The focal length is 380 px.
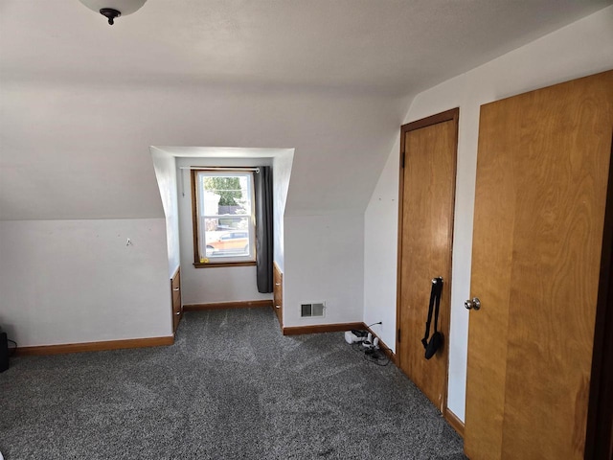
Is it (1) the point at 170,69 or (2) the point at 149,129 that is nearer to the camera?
(1) the point at 170,69

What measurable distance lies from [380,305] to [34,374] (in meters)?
3.01

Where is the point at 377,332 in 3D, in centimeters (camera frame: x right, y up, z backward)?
(69, -98, -363)

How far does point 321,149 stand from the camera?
3117 millimetres

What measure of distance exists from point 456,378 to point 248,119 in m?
2.26

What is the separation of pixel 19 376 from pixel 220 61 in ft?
9.87

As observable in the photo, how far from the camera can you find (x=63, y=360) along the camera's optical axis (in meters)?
3.35

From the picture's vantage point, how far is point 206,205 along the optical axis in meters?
4.61

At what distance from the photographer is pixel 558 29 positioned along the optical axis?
1596 millimetres

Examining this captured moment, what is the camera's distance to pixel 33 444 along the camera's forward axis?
226 centimetres

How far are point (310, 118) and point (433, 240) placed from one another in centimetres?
126

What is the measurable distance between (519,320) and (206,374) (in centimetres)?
236

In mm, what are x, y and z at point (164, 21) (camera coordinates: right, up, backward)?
(-549, 804, -1454)

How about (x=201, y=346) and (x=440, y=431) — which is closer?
(x=440, y=431)

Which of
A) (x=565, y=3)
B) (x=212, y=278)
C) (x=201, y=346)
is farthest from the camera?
(x=212, y=278)

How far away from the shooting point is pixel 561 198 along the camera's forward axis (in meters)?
1.50

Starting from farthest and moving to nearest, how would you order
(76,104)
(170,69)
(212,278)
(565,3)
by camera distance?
(212,278) → (76,104) → (170,69) → (565,3)

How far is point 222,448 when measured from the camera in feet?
7.23

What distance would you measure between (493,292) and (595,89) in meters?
0.97

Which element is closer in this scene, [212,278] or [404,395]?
[404,395]

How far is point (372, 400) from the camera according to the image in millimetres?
2672

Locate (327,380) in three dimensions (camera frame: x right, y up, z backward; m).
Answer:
(0.16, -1.18, -2.94)

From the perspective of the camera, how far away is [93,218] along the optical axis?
3.44 m
